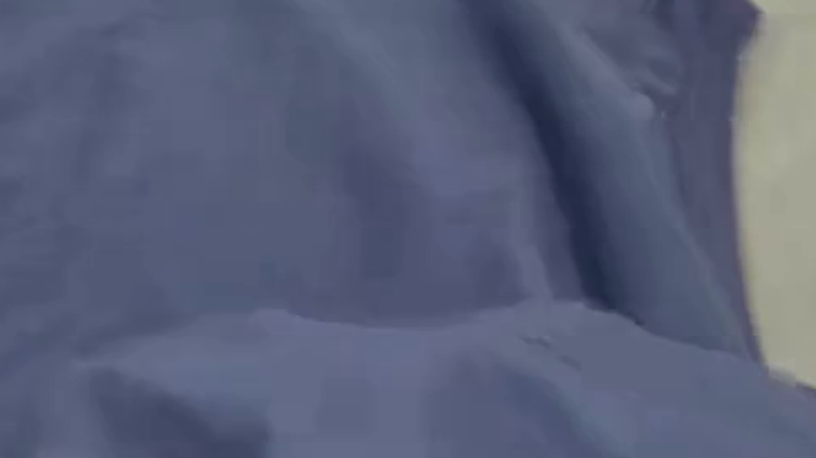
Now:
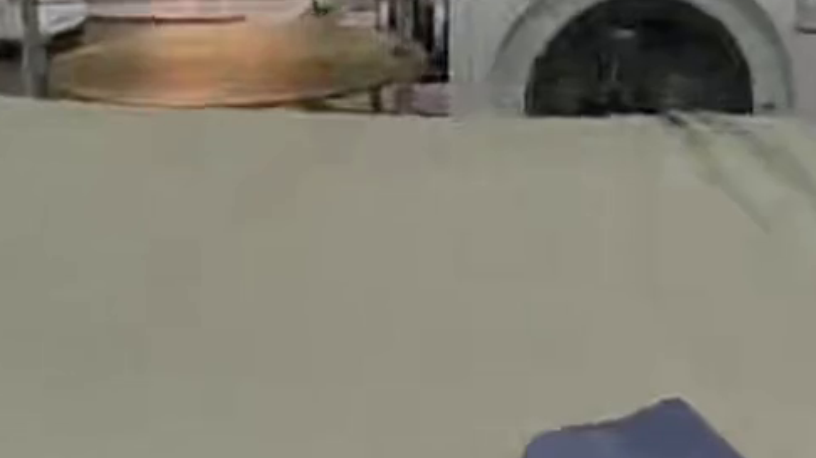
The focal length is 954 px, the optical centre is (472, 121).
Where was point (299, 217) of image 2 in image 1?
out of view
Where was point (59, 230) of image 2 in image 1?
out of view
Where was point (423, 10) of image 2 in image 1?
out of view
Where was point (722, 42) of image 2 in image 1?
out of view
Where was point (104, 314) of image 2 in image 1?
out of view
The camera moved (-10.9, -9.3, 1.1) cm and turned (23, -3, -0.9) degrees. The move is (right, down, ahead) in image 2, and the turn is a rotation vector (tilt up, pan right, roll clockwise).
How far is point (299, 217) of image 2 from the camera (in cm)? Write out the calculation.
In image 1: out of view, so can't triangulate
Depth by eye ≈ 72.9 cm
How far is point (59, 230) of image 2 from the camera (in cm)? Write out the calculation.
In image 1: out of view, so can't triangulate
Depth by eye ≈ 68.2 cm
